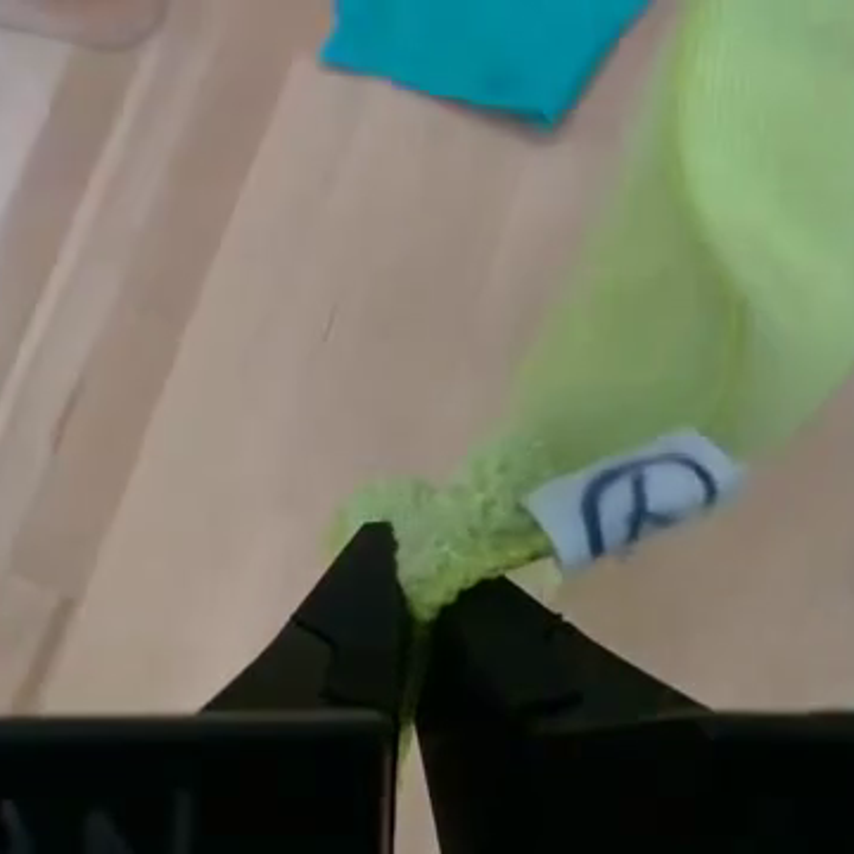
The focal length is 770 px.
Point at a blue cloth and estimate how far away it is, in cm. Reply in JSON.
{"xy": [496, 55], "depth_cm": 38.7}
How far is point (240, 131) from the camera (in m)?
0.42
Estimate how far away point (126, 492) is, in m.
0.40
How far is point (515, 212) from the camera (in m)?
0.37
